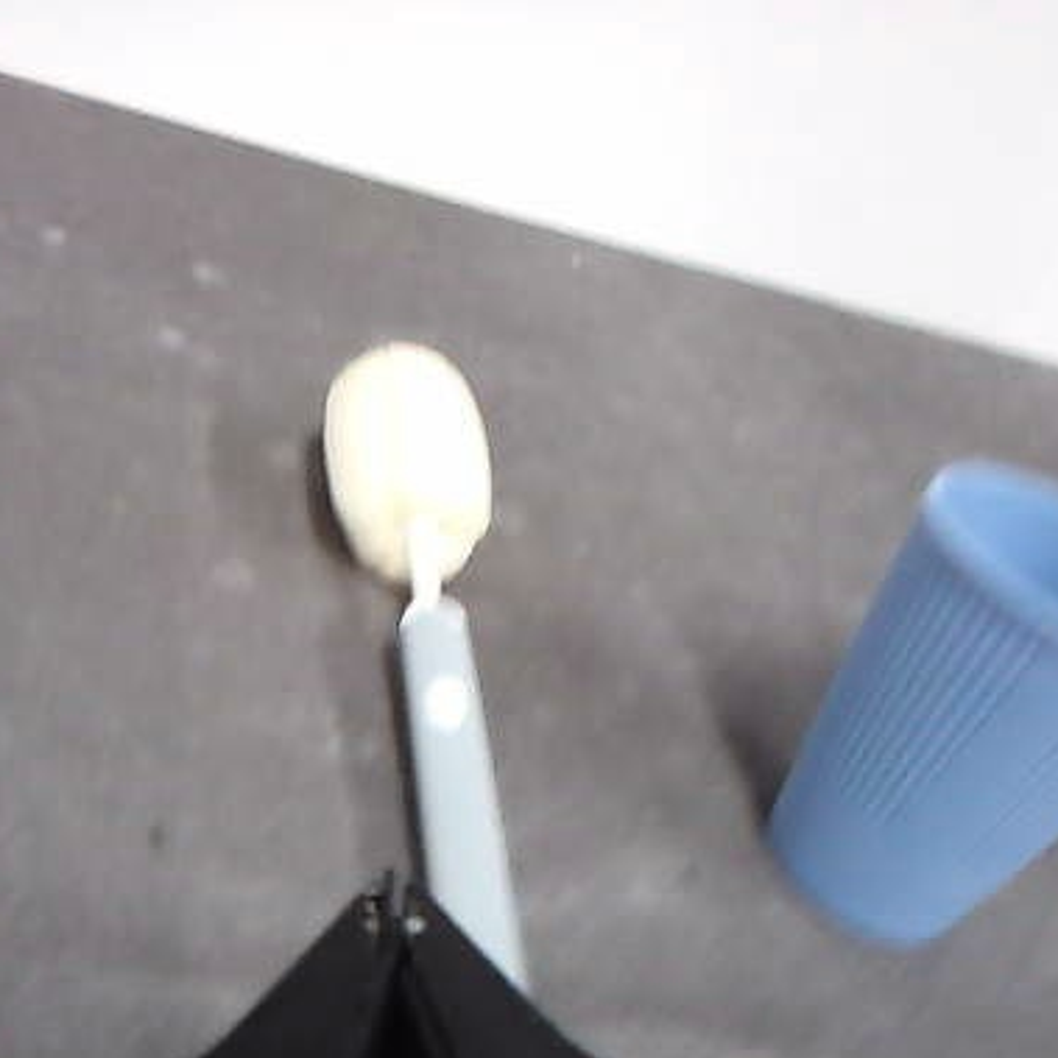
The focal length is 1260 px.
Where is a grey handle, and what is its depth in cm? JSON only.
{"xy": [448, 738], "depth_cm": 32.4}
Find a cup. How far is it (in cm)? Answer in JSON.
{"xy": [1037, 640], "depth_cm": 28.3}
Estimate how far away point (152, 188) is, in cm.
60.2
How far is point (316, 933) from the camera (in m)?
0.28
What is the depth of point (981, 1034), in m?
0.33
